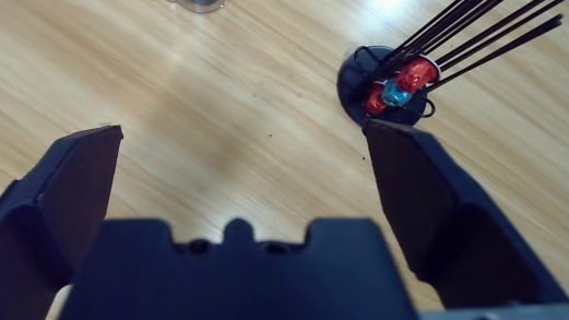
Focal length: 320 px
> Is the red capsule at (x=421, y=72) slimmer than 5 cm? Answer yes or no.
yes
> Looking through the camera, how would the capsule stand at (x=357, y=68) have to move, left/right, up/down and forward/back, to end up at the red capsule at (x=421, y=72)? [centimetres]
2.2 cm right, then 2.6 cm down, then 9.4 cm back
